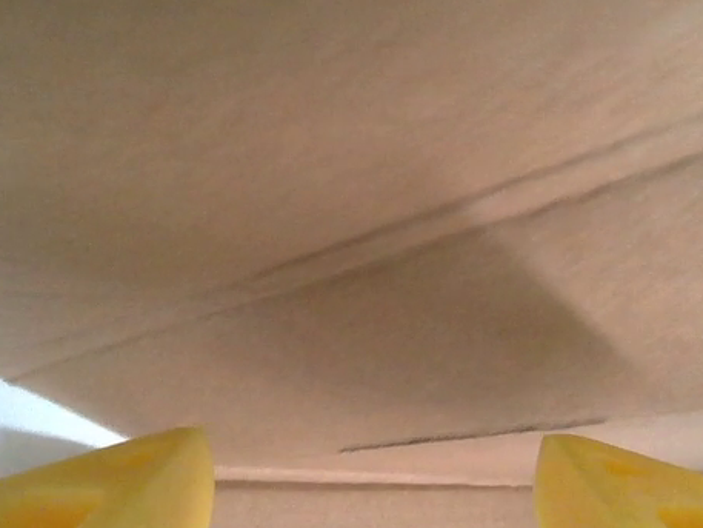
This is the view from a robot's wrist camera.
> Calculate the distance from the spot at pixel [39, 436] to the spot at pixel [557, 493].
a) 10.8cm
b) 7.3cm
a
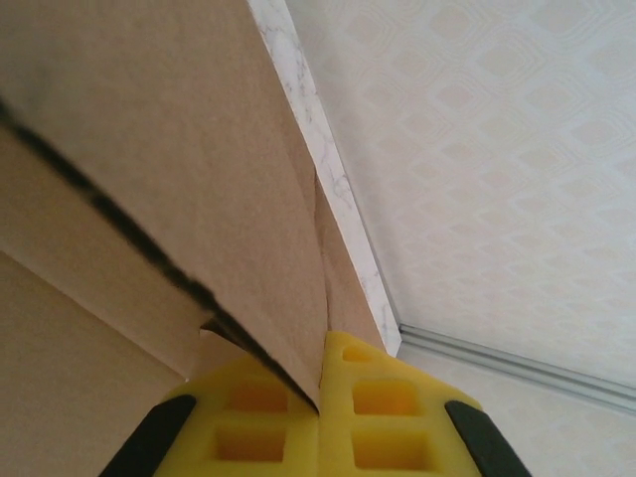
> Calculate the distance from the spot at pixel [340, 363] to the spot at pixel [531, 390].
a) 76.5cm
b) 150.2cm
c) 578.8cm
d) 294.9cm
a
